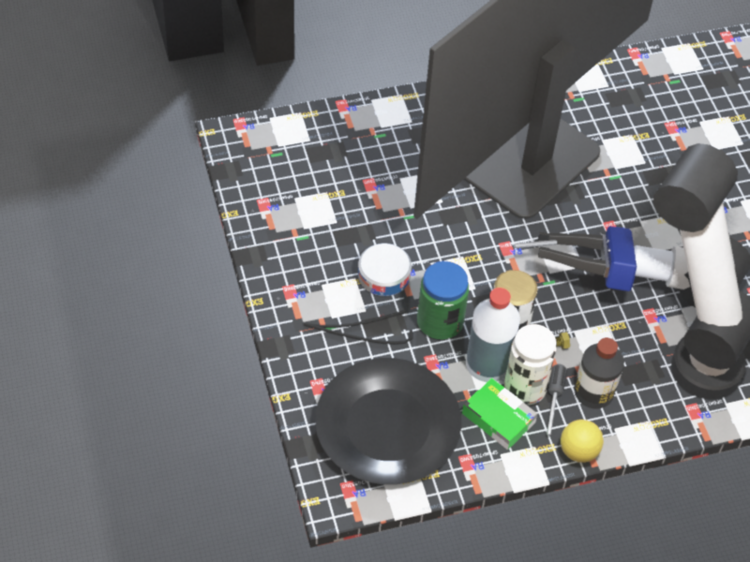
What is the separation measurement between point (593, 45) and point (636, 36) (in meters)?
1.408

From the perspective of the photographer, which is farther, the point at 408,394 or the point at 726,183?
the point at 408,394

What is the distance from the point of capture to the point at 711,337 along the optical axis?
2.301 m

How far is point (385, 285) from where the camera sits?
8.113ft

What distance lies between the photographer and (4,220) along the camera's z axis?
11.560 feet

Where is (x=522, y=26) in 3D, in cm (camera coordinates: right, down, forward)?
(21.9, -37.8, 231.3)

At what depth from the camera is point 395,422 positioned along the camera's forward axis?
2.360 m

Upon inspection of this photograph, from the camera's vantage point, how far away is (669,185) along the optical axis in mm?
2121

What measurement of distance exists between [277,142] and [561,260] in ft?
1.845

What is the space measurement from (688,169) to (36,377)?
166.4 cm

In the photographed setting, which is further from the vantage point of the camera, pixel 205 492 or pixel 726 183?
pixel 205 492

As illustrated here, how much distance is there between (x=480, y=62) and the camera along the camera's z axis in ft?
7.453

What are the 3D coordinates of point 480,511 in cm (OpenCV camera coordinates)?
(21.3, 46.7, 314.5)

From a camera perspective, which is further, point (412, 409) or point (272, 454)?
point (272, 454)

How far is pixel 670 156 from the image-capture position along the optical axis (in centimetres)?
269.5

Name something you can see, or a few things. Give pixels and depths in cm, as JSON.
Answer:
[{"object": "jar", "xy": [531, 363], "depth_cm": 229.5}, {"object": "bottle", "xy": [492, 336], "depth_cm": 230.9}]

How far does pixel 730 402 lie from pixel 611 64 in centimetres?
72.0

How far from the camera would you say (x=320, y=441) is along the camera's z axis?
2317 mm
